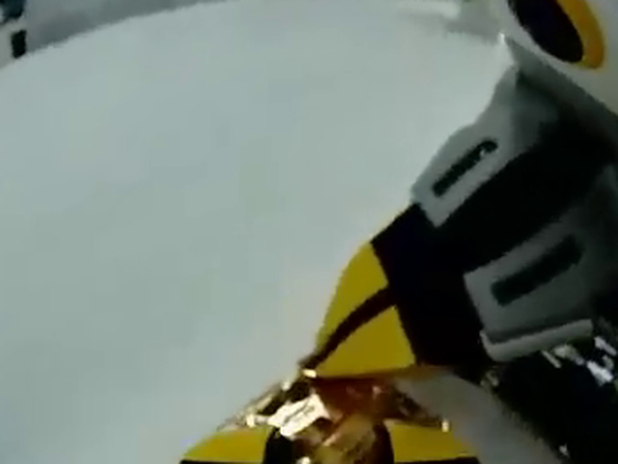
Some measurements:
The dark green printed pack near (588, 393) appears at a camera distance of 12.5 cm.
Behind the crinkled gold foil sachet near (325, 441), at a greater camera distance, sits the surface at (73, 212), by 8.9 cm.
The surface at (22, 146) is at a depth of 27.6 cm.
From where the picture was taken, the white bench near (103, 184) is about 22.9 cm away.
The distance of the crinkled gold foil sachet near (325, 441) from the white bench near (103, 184) is about 21.2 cm.
In this image, the depth of the surface at (253, 438) is roughly 8.8 cm.
A straight line from the dark green printed pack near (588, 393) to the surface at (253, 438) would be 14.9 cm long.
